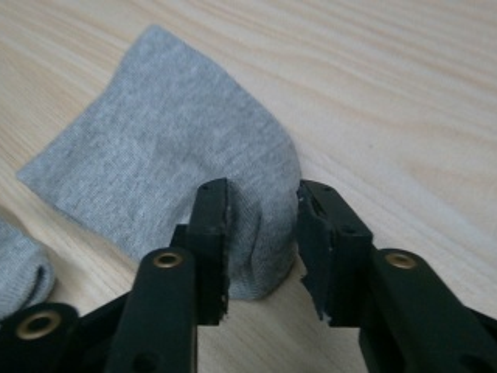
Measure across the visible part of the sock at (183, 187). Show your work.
Actual size ≈ 5.9 cm
Opposite edges: (127, 252), (258, 102)
Size in pixels = √((258 − 127)² + (252 − 102)²) = 199 px
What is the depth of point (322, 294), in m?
0.075
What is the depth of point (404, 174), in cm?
12.4
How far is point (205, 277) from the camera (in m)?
0.072
